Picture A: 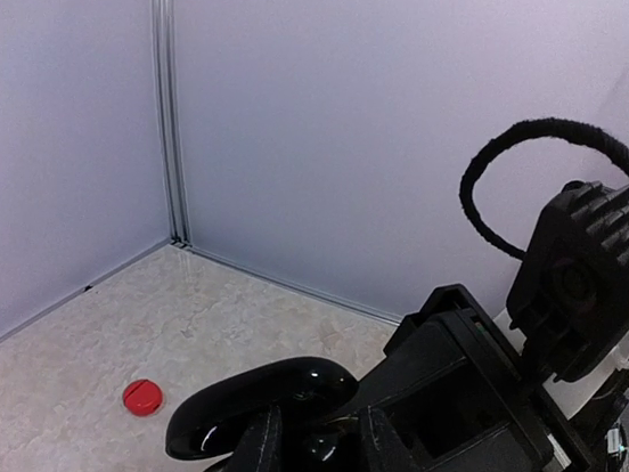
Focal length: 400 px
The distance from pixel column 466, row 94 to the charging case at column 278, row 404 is 50.0 cm.
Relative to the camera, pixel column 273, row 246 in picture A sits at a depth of 75.8 cm.
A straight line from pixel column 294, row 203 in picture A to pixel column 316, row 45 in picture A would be 26.9 cm long.
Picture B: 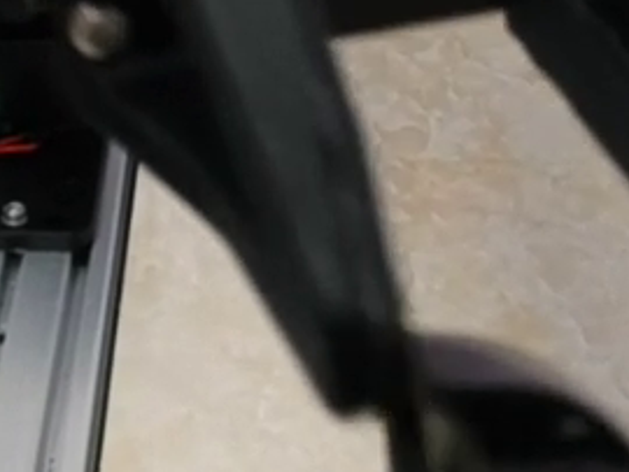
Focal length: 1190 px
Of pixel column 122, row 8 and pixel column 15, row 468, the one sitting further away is pixel column 15, row 468.
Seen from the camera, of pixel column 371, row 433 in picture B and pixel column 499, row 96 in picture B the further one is pixel column 499, row 96 in picture B.
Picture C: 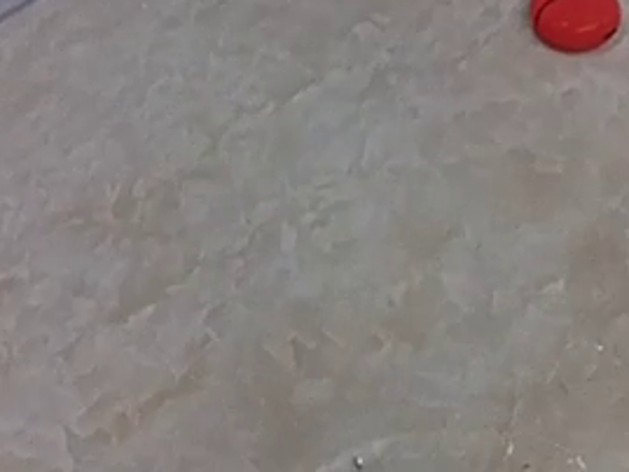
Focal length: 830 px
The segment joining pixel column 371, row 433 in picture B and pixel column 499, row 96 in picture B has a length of 25.1 cm.
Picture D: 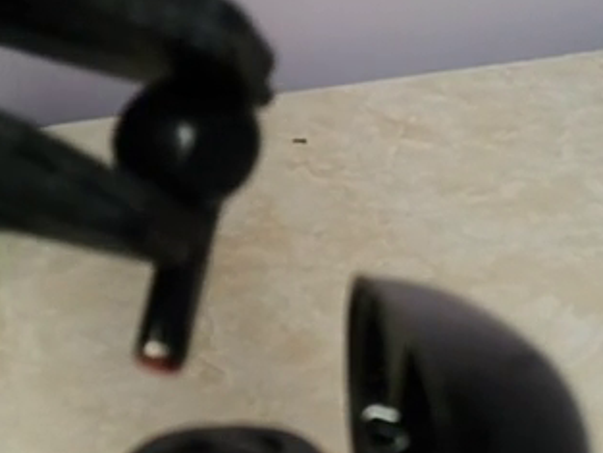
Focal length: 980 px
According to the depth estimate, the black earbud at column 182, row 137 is 9.8 cm from the camera.
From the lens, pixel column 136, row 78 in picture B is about 12.7 cm away.
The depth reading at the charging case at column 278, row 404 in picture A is 9.3 cm.
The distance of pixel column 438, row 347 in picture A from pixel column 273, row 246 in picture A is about 63.7 cm.
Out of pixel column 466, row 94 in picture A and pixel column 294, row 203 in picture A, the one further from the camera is pixel column 294, row 203 in picture A.
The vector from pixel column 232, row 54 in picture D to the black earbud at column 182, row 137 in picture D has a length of 1.0 cm.
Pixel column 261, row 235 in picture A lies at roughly 76.2 cm from the camera.
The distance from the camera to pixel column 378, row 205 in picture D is 63.1 cm.
